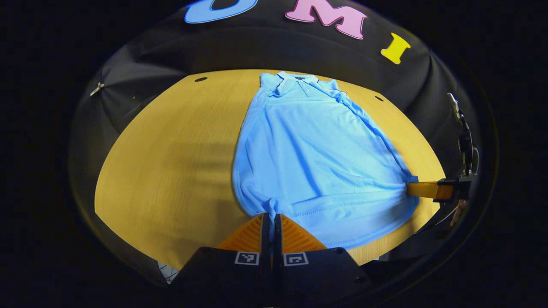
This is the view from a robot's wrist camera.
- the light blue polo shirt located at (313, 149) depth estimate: 0.217 m.
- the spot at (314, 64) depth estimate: 0.481 m.
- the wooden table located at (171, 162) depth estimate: 0.175 m.
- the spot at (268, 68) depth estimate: 0.515 m.
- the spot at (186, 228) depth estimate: 0.117 m.
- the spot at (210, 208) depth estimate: 0.143 m.
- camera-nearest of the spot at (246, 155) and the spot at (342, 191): The spot at (342, 191).
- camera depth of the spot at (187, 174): 0.167 m.
